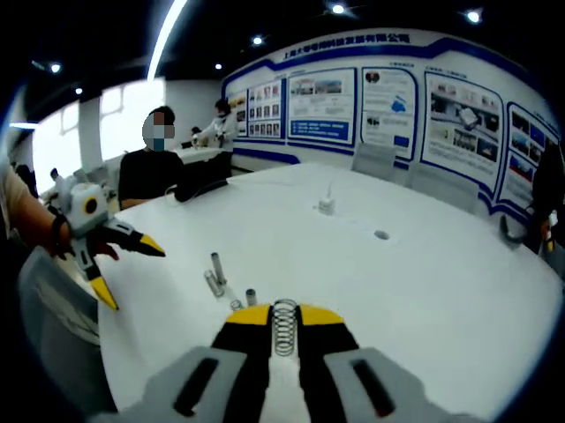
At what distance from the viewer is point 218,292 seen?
10.01 inches

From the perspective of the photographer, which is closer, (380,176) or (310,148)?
(380,176)

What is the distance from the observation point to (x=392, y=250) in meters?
0.35

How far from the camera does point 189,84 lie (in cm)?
318.3

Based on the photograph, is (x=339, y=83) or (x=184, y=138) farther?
(x=184, y=138)

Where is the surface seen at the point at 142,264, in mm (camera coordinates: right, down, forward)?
(-293, 96, 289)

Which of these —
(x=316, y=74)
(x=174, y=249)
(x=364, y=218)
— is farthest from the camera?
(x=316, y=74)

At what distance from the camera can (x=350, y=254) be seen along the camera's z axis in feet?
1.15

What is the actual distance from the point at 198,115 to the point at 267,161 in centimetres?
237.7

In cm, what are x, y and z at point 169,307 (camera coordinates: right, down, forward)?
(-17.6, 13.6, 21.6)

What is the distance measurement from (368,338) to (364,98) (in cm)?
232.6

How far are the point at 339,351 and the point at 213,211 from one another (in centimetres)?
52.1

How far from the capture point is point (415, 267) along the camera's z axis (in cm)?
30.0

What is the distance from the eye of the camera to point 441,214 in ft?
1.74

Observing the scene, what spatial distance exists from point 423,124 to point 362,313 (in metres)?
2.03

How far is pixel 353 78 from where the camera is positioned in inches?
65.79

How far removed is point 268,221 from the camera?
464 millimetres

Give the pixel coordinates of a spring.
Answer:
[282,327]
